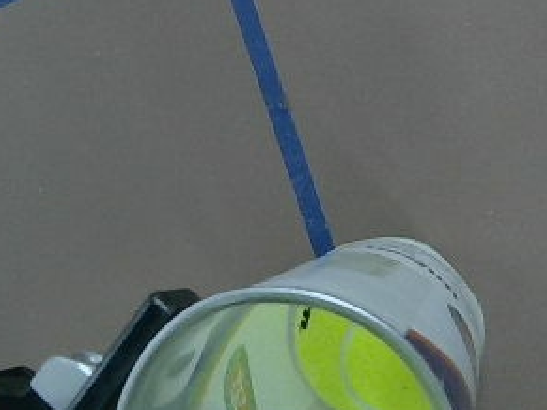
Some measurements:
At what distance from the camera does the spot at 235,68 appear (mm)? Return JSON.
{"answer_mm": 398}
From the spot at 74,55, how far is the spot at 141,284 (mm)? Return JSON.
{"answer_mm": 117}
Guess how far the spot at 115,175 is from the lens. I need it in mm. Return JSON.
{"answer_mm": 414}
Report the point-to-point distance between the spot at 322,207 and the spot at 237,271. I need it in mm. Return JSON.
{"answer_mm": 49}
